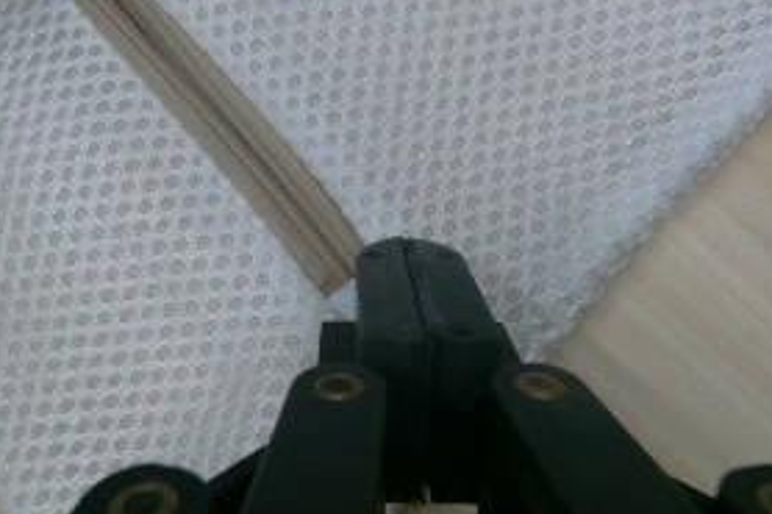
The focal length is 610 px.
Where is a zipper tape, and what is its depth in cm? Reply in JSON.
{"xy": [329, 257], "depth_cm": 10.2}
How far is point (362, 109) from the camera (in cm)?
11.6
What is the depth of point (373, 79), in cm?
12.4
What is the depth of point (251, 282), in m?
0.10
